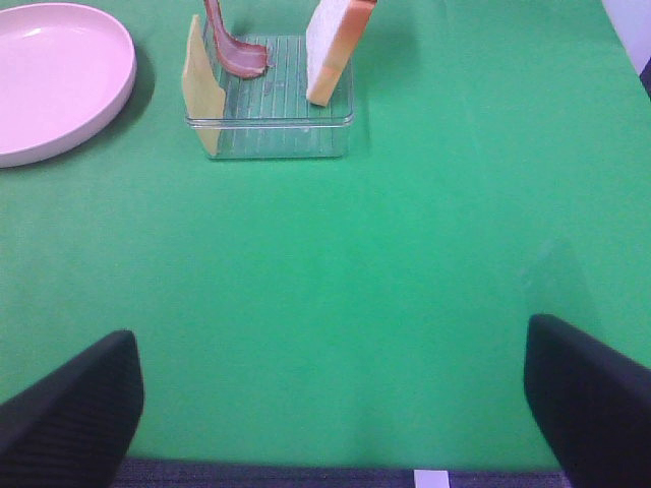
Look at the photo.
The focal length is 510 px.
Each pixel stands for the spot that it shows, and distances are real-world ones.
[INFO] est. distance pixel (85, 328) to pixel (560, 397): 32.8 cm
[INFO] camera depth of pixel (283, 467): 30.2 cm
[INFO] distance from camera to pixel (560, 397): 10.5 cm
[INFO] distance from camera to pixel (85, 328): 35.2 cm
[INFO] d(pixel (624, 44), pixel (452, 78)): 18.3 cm
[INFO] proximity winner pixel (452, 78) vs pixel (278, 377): Pixel (278, 377)
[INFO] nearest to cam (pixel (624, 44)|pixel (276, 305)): Pixel (276, 305)
